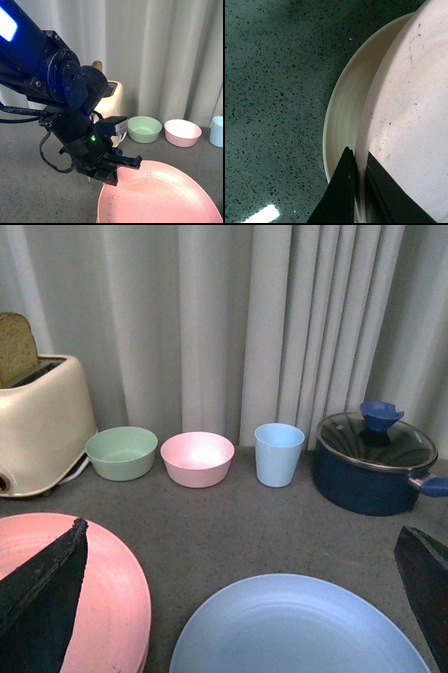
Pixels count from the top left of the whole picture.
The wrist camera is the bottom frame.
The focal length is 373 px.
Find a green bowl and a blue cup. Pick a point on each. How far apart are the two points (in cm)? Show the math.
Green bowl: at (121, 452), depth ≈ 64.9 cm
Blue cup: at (280, 454), depth ≈ 53.6 cm
Difference in the image plane ≈ 25.5 cm
Depth difference = 64.9 − 53.6 = 11.3 cm
Straight-line distance = √(difference in the image plane² + depth difference²) = √(25.5² + 11.3²) = 27.9 cm
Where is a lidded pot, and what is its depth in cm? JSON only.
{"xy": [373, 469], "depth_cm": 48.0}
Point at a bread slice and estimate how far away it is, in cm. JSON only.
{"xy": [7, 347], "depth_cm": 53.0}
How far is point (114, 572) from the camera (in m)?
0.389
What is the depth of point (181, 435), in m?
0.631
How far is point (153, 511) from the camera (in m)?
0.525
